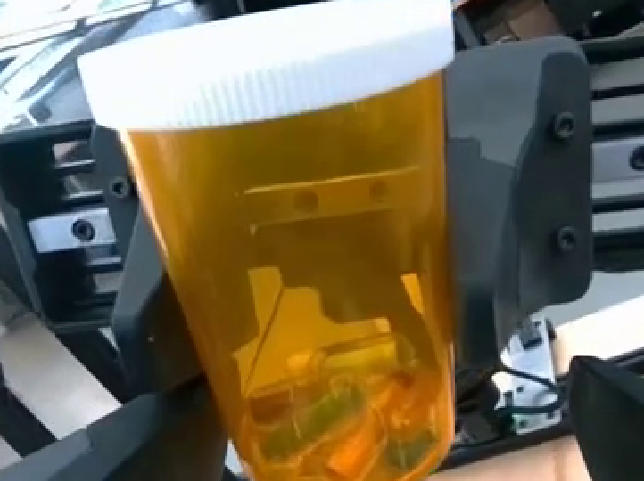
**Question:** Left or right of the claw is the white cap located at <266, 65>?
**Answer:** left

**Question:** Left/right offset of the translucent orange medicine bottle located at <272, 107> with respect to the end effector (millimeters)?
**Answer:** left by 18mm

